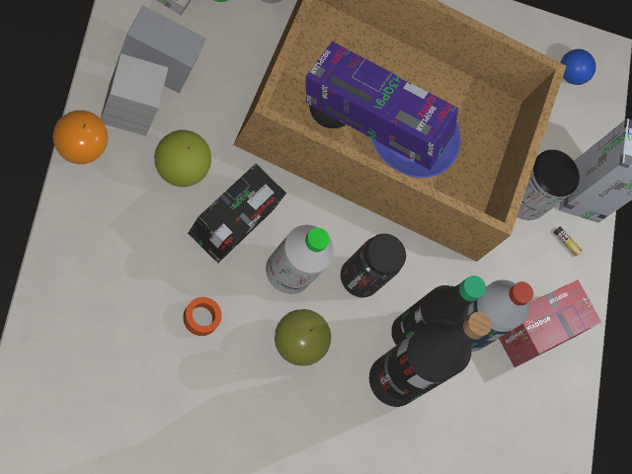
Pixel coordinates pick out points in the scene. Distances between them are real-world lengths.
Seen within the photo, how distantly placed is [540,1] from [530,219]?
1.301 metres

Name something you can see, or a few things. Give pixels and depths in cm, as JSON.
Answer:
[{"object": "box", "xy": [381, 105], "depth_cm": 184.9}]

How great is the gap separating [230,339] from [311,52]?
469mm

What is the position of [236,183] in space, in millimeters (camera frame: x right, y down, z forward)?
(-109, -74, 1851)

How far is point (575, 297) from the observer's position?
193.7 cm

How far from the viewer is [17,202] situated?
2671 mm

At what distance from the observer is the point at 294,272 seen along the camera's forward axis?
1.818m

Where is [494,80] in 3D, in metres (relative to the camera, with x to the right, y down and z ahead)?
(0.276, -0.243, 2.092)

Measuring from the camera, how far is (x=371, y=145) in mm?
2011

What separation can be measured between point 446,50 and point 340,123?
23.2cm

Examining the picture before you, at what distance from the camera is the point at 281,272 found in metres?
1.844

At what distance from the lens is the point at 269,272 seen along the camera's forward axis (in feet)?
6.183

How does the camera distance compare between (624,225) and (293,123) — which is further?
(624,225)

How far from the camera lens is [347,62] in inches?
73.97

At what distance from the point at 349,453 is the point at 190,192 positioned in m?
0.427

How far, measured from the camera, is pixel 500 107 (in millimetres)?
2101

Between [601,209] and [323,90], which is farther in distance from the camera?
[601,209]

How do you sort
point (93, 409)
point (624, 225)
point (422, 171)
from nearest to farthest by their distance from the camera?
point (93, 409) → point (422, 171) → point (624, 225)
